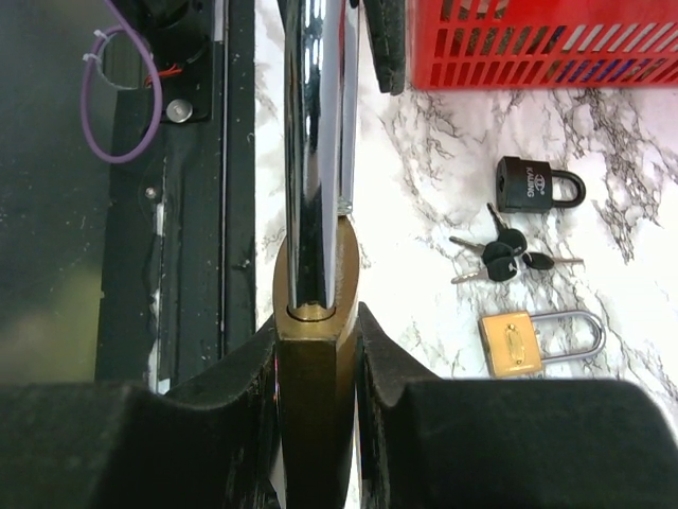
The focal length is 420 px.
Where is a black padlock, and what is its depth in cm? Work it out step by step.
Pixel: (523, 180)
Edge pixels: (496, 185), (584, 185)
Size in the image = 584 - 496 = 88 px
True size ≈ 9.1 cm
Depth = focal length × true size / size in the image = 420 × 9.1 / 88 = 43.4 cm
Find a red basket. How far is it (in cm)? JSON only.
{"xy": [469, 42], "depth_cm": 38.5}
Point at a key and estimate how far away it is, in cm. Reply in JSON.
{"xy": [535, 260], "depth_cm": 40.7}
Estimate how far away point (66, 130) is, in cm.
48.0
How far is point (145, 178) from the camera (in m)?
0.459
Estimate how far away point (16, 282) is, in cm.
43.5
